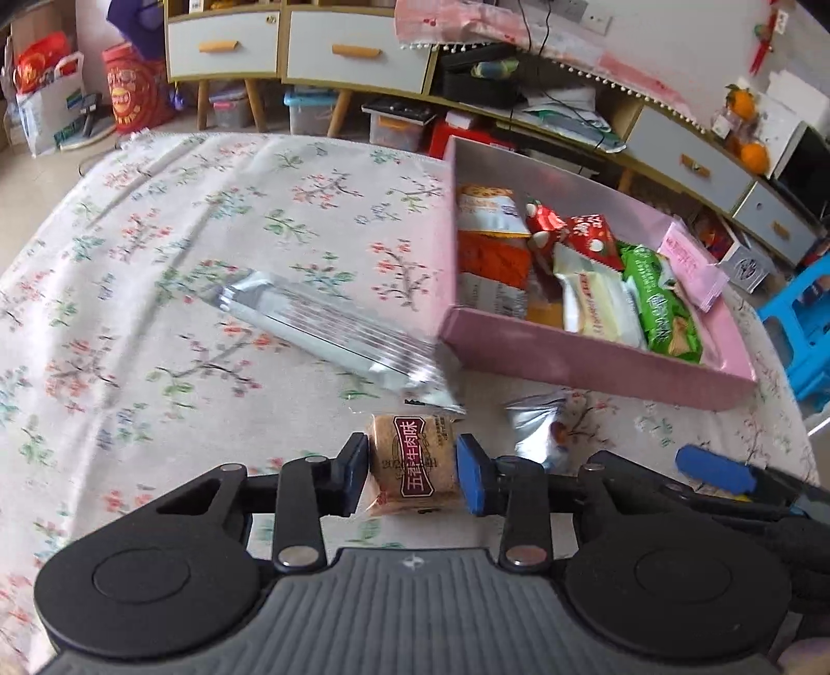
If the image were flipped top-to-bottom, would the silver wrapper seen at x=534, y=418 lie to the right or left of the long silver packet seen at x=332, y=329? right
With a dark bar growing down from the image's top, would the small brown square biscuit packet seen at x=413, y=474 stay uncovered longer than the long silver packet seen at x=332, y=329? yes
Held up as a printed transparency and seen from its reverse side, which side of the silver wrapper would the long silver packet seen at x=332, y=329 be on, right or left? right
